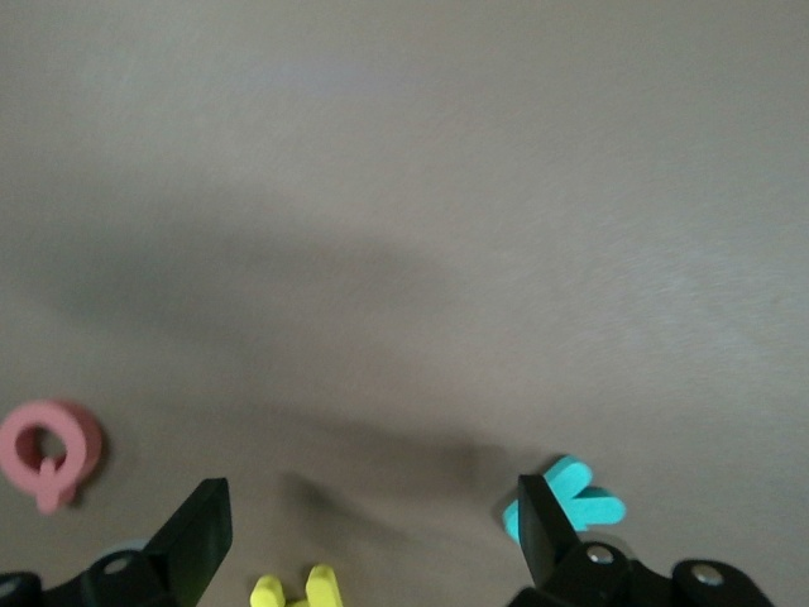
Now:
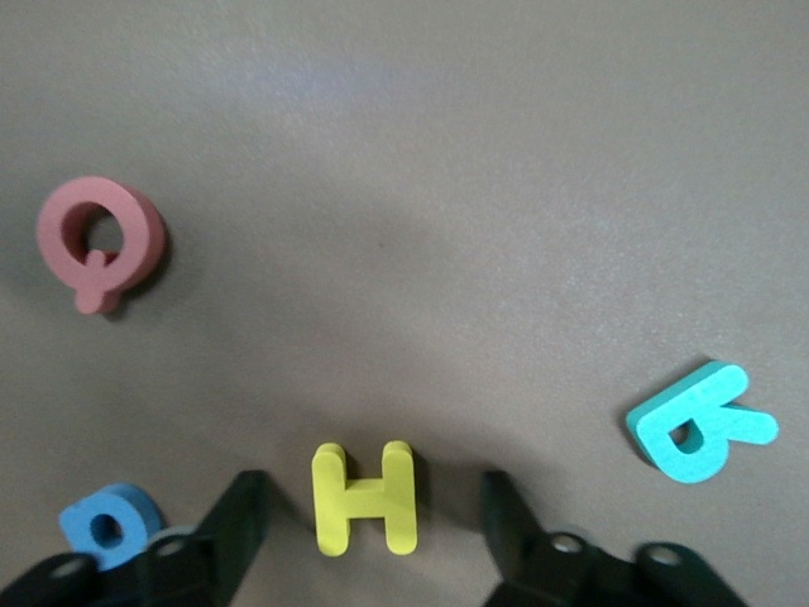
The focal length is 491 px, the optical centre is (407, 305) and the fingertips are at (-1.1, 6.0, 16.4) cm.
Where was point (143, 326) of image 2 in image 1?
[98, 508]
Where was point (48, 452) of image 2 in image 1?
out of view
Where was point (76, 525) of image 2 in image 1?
out of view
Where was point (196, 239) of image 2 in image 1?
[130, 429]
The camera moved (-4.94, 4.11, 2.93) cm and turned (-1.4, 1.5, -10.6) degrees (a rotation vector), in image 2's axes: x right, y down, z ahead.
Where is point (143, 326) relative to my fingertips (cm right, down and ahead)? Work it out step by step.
In image 1: (98, 508)
Lens distortion: small
Corrected for the turn = (98, 508) rotated by (1.4, -1.5, 10.6) degrees = (51, 436)
Parallax in y = 436 − 326 = 110 px
Pixels from centre = 436 − 305 = 131 px
Depth = (focal length × move down − pixels from centre × move ahead) / parallax = (491 × 4.11 − 131 × 2.93) / 110 = (2018.01 − 383.83) / 110 = 1634.18 / 110 = 14.9 cm
Right of the camera = (x − centre x) × depth / focal length = (143 − 407) × 14.9 / 491 = -8.0 cm
Down from the camera = (y − centre y) × depth / focal length = (326 − 305) × 14.9 / 491 = 0.6 cm
From the fingertips = (right, down, depth) − fingertips = (-8.0, 0.6, 14.9) − (-1.1, 6.0, 16.4) = (-6.9, -5.4, -1.5) cm
Between the fingers? no
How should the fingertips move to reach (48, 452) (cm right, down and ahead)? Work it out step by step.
In image 1: out of view, so can't triangulate
Estimated depth ≈ 15.1 cm
Right of the camera ≈ -11.2 cm
Down from the camera ≈ 4.6 cm
From the fingertips = (right, down, depth) − fingertips = (-11.2, 4.6, 15.1) − (-1.1, 6.0, 16.4) = (-10.1, -1.4, -1.3) cm
Between the fingers? no
